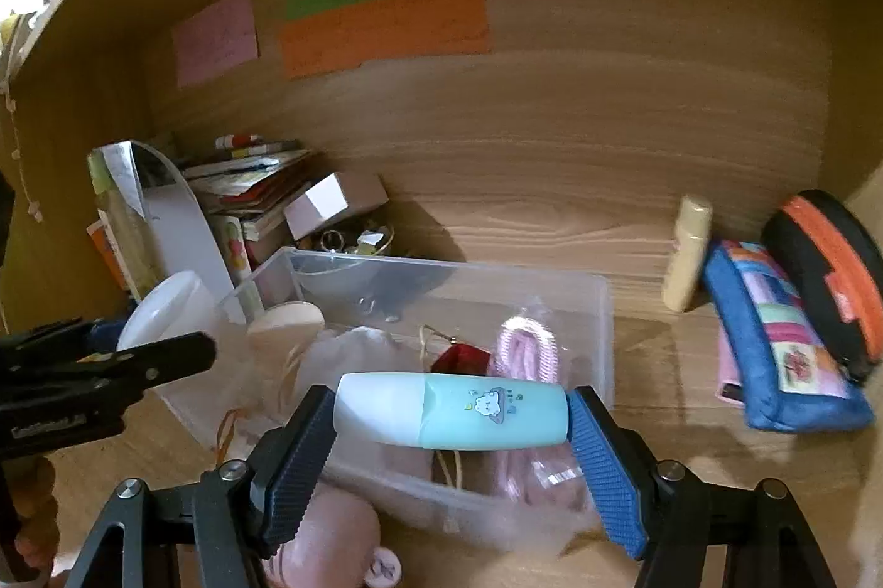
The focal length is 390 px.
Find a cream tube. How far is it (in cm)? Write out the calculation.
Location: (443, 411)
Opposite edges: (449, 449), (453, 374)
Size in the image = sqrt((453 - 449)^2 + (449 - 374)^2) = 75 px
True size ≈ 2.3 cm
Distance = focal length * true size / size in the image = 390 * 2.3 / 75 = 12.0 cm
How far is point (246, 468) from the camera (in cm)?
6.9
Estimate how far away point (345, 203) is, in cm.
31.0
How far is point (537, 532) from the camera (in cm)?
14.1
